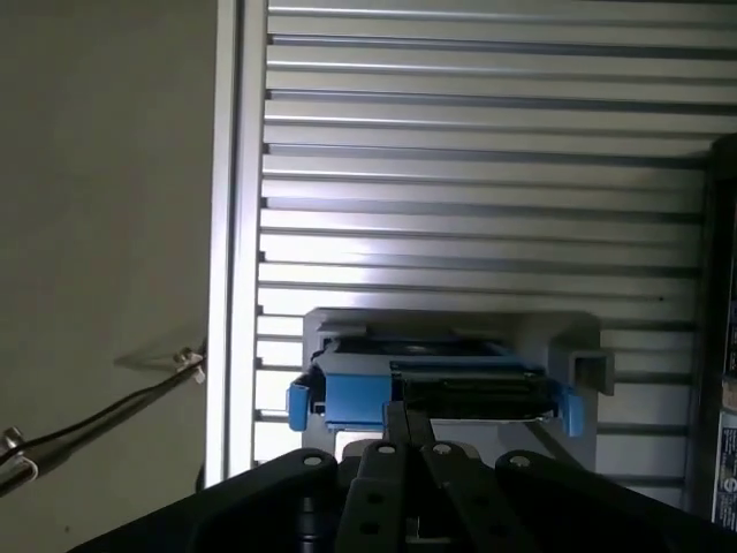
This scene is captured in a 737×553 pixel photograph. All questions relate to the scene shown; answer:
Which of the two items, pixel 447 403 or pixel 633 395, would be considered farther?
pixel 633 395

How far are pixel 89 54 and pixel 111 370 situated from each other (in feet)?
2.727

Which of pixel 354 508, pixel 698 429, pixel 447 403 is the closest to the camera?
pixel 354 508

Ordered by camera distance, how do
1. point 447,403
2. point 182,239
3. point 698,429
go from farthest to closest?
point 182,239
point 698,429
point 447,403

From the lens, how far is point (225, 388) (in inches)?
13.41

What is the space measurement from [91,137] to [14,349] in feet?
1.956

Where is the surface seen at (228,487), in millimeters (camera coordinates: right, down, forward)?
(-28, 42, 89)

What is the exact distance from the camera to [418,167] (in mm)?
334

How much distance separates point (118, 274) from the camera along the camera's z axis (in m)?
1.177

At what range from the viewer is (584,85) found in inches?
12.95

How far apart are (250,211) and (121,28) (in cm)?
116.9

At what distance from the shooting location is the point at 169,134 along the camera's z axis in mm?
1168

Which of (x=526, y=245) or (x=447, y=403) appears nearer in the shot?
(x=447, y=403)

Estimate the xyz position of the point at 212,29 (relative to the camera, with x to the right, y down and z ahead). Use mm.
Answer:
(-411, -648, 1159)

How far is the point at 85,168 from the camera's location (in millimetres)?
1173

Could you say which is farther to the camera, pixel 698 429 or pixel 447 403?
pixel 698 429

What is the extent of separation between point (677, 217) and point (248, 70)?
0.337 meters

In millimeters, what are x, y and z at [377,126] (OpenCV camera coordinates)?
(5, -113, 333)

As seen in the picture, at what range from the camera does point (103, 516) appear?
3.953 feet

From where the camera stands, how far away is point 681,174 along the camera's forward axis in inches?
12.98

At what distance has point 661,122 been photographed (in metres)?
0.329

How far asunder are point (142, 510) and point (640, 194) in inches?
54.58

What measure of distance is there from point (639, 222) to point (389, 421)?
11.35 inches
